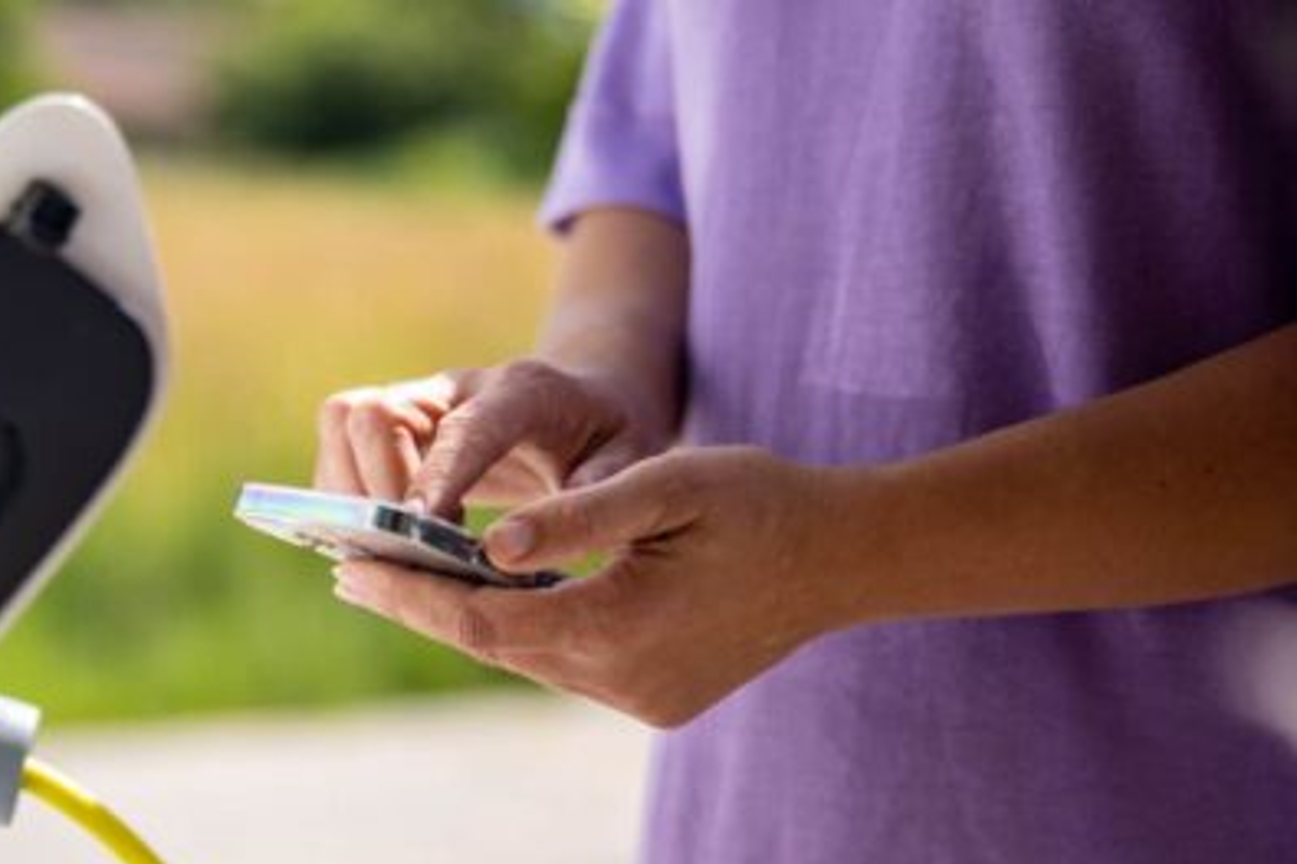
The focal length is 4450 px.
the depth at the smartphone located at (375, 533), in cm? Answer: 159.5
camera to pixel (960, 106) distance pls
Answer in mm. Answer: 1738
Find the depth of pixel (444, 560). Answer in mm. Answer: 1620
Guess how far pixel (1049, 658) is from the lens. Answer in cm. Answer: 173.8
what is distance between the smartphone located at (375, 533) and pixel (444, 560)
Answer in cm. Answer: 3.7
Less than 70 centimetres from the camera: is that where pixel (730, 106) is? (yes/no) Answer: no
